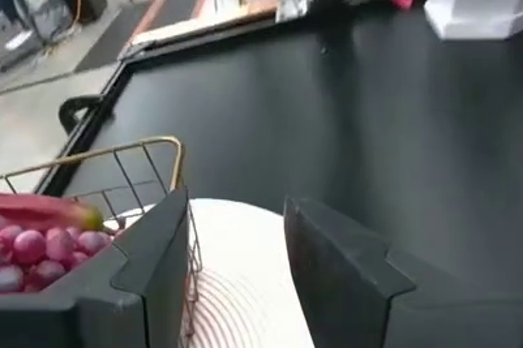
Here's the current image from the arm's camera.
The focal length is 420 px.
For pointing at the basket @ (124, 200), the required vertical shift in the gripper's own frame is down.
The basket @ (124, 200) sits 382 mm from the gripper's fingertips.
